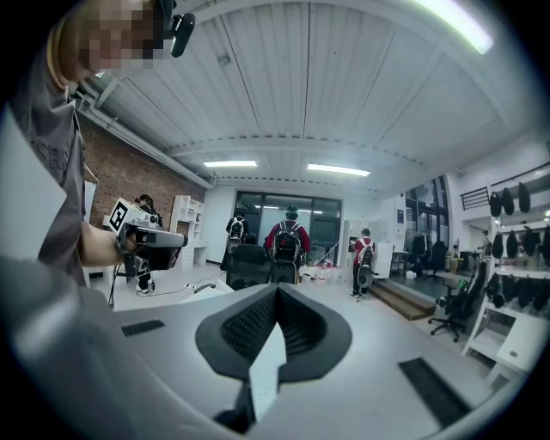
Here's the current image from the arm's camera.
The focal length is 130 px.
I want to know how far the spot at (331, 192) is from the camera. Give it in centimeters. About 383.8 centimeters.
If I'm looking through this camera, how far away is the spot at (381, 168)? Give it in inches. About 93.2 inches.
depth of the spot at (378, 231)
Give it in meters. About 3.136 meters.
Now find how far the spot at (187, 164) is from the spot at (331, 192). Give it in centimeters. About 441.4 centimeters.
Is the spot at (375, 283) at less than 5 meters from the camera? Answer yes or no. Yes.
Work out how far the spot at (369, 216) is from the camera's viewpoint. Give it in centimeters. About 358.1 centimeters.
